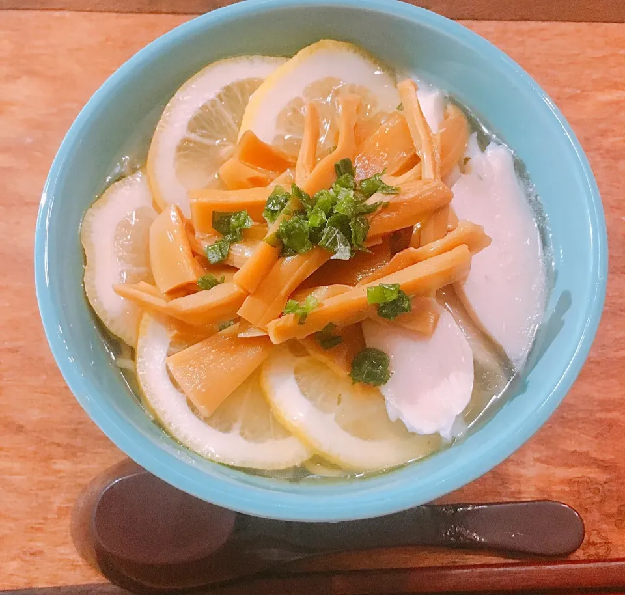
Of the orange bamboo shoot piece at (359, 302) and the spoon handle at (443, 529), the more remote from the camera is the spoon handle.
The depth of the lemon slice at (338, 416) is 9.7 in.
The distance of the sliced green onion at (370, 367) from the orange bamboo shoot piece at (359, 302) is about 1.0 in.
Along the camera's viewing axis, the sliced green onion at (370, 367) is 9.7 in out.
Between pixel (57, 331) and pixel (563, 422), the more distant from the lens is pixel (563, 422).
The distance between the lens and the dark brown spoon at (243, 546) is 10.5 in.
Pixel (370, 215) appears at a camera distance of 9.3 in.
